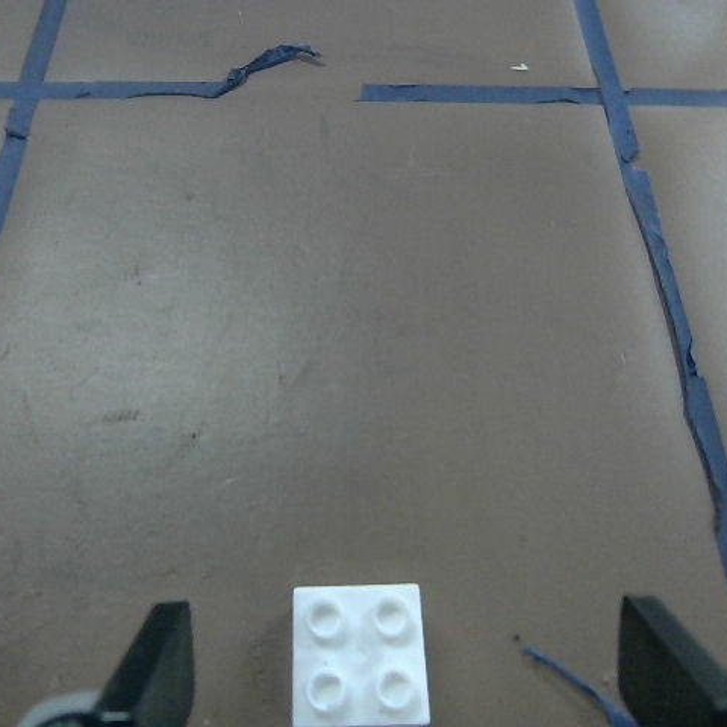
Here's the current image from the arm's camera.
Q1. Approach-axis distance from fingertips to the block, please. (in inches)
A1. About 0.3 in, forward only.

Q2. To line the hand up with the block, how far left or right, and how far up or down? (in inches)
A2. 0.4 in left and 0.4 in down.

